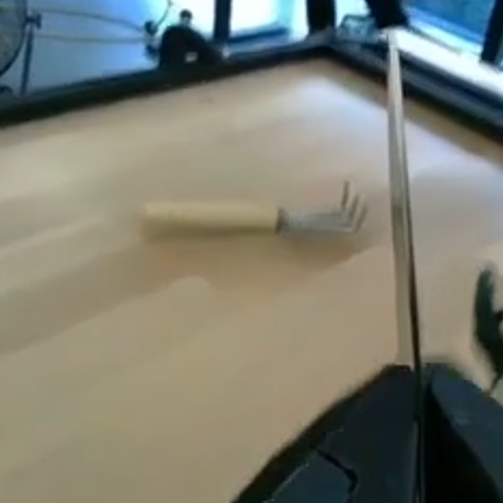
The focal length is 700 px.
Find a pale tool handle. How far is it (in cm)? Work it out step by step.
Location: (236, 216)
Endpoints: (143, 216), (279, 216)
Apparent span = 279 - 143 = 136 px
Actual span ≈ 9.4 cm
Distance = focal length × actual span / apparent span = 700 × 9.4 / 136 = 48.4 cm
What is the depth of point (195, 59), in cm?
71.0
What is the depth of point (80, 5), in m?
3.487
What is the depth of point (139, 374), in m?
0.377
